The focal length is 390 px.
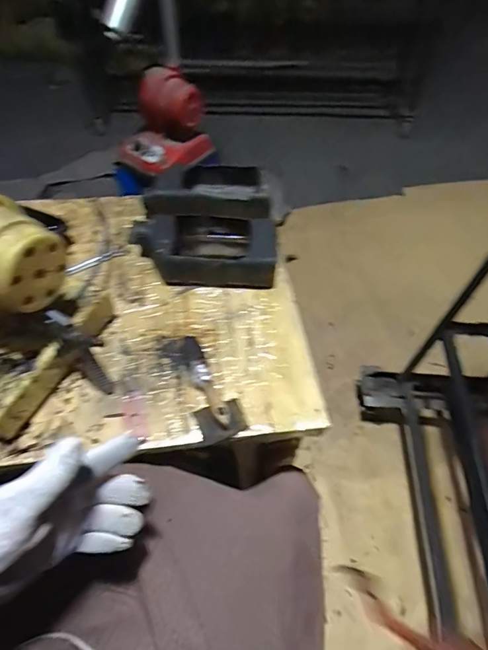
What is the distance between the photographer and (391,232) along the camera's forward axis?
1363 mm

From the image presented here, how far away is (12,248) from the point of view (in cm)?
38.0

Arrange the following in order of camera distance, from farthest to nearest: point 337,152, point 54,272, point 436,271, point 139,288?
point 337,152, point 436,271, point 139,288, point 54,272

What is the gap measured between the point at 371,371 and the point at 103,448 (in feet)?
2.694

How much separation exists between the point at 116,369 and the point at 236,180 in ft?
1.385

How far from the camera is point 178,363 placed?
53.8 cm

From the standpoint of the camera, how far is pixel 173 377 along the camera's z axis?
0.527 metres

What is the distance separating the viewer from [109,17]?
76.2 centimetres

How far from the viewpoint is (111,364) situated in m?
0.534

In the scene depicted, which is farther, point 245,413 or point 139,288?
point 139,288

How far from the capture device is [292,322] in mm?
576

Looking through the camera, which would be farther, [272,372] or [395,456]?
[395,456]

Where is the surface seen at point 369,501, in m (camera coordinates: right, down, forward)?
(0.292, 0.411, 0.916)

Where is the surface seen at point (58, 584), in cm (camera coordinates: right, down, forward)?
(-18.7, 26.3, 39.6)

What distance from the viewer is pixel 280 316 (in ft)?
1.937

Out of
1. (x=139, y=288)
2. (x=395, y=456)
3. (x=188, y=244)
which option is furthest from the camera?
(x=395, y=456)

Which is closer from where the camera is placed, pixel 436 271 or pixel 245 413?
pixel 245 413

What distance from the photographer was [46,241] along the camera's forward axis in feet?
1.349

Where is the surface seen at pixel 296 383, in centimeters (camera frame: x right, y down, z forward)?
(7.1, 7.9, 52.9)

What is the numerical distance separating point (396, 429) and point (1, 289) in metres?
0.945

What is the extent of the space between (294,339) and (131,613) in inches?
14.46

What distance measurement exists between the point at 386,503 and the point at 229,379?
618 mm

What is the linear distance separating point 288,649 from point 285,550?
0.289ft
